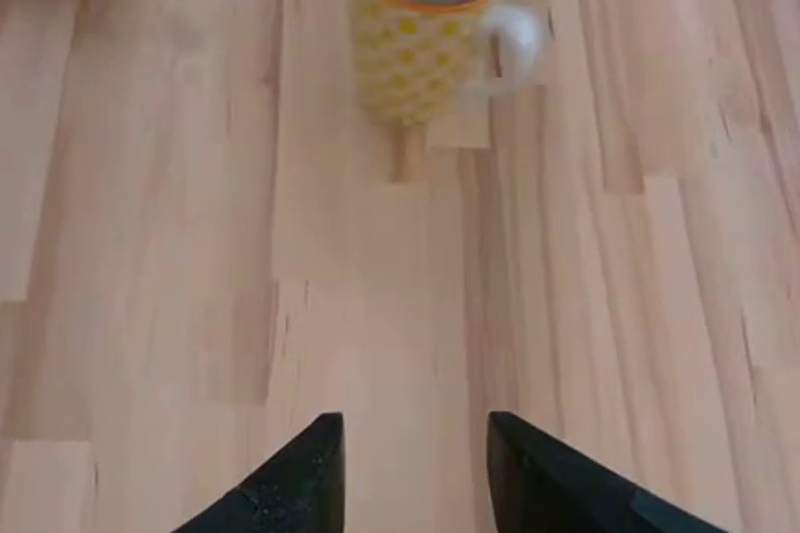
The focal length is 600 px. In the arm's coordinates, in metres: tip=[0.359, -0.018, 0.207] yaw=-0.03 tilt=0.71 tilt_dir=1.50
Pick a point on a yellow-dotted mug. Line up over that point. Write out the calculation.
Yellow-dotted mug: pixel (421, 34)
Where the gripper would land: (375, 510)
Gap right in the picture ≈ 0.021 m
Gap up in the picture ≈ 0.233 m
Picture right, in the arm's axes = (cos(yaw), sin(yaw)) = (cos(-0.03), sin(-0.03)) = (1.000, -0.030)
Picture up, in the arm's axes = (-sin(yaw), cos(yaw)) = (0.030, 1.000)
Move = gap right × picture right + gap up × picture up = 0.021 × (1.000, -0.030) + 0.233 × (0.030, 1.000) = (0.028, 0.232) m
New position = tip + move = (0.359, -0.018) + (0.028, 0.232) = (0.387, 0.214) m
Length of the move = √(0.028² + 0.232²) = 0.234 m
Lined up before the move (within 0.02 m)? 0.234 ≥ 0.02, so no
